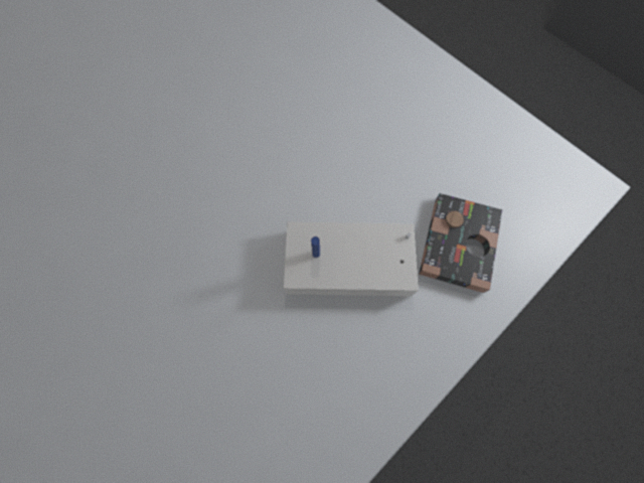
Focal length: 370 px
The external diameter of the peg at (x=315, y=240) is 0.5 inches.
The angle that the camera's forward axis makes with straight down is 19°.
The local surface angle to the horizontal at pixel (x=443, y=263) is 0°.
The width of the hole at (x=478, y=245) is 1.3 inches.
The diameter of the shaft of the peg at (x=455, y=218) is 0.9 inches.
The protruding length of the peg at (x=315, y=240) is 2.2 inches.
